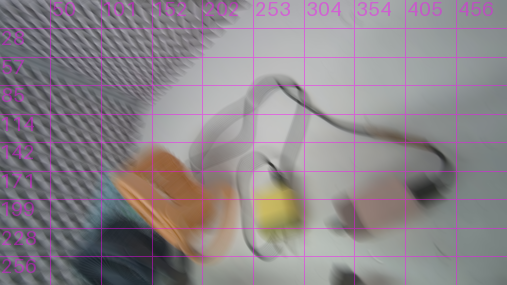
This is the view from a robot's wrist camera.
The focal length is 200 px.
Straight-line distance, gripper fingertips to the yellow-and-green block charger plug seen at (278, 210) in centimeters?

Close to 10.7 centimetres.

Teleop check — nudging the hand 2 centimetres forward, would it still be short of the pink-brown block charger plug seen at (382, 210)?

yes

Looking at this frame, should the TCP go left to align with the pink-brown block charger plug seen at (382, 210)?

no

